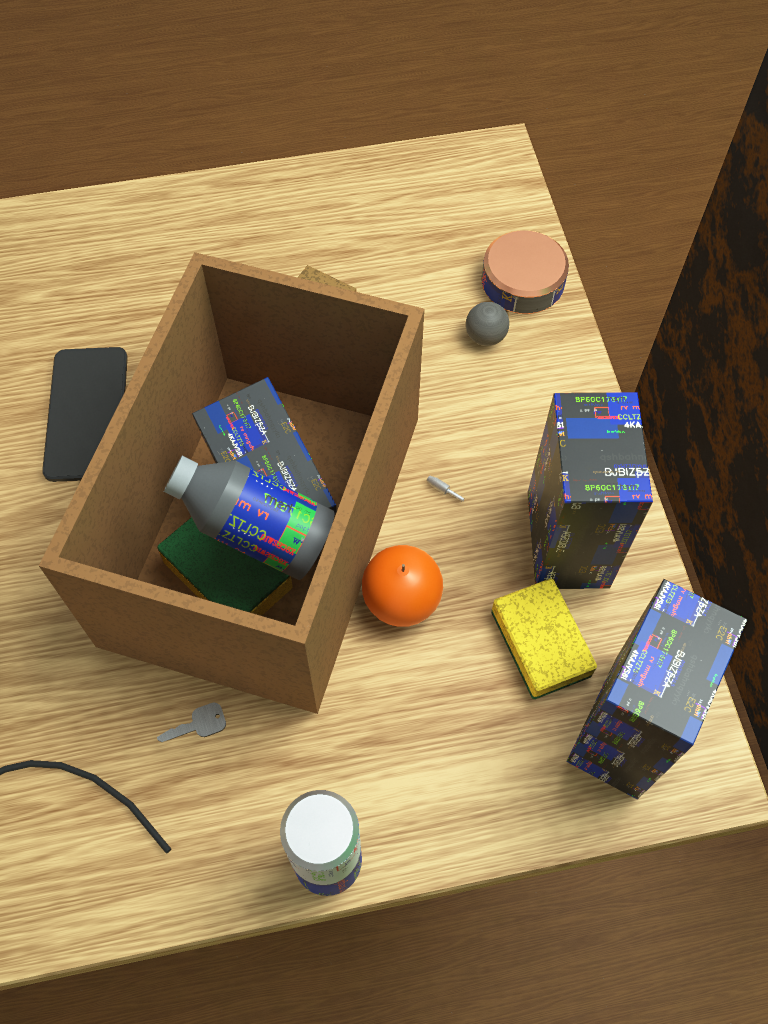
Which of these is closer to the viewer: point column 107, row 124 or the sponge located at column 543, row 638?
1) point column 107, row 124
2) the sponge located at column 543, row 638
2
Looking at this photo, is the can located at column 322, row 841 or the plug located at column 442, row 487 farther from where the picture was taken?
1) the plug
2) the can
1
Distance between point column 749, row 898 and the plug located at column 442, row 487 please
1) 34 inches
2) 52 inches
1
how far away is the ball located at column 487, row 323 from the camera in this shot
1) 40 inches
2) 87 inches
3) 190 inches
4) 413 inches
1
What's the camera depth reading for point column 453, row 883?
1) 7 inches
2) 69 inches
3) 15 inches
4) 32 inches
4
